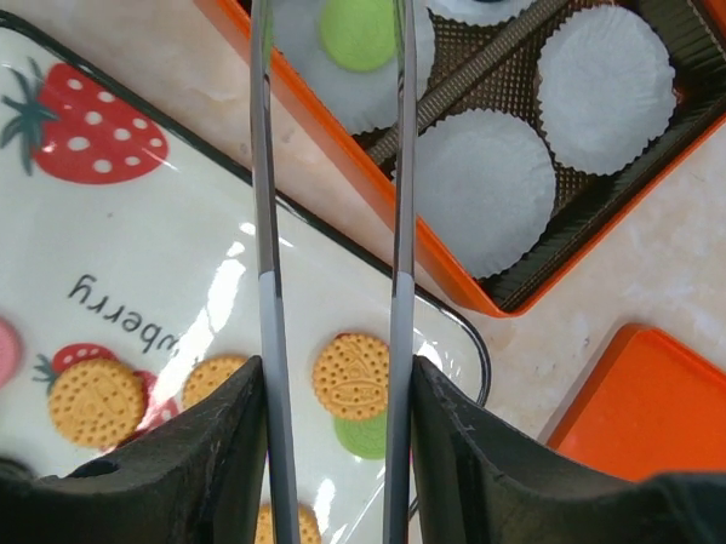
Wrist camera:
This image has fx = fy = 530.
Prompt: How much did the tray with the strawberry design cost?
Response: The photo can't tell us that.

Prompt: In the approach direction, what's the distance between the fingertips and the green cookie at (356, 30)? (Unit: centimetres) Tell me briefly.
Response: The green cookie at (356, 30): 21.1cm.

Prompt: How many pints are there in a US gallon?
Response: There are eight pints in a US gallon.

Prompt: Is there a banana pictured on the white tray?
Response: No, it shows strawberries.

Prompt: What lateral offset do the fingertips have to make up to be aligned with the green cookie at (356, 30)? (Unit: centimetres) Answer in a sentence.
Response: I'd say 0.5cm right.

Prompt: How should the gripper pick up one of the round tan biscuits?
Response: Gently by its edges, without squeezing hard.

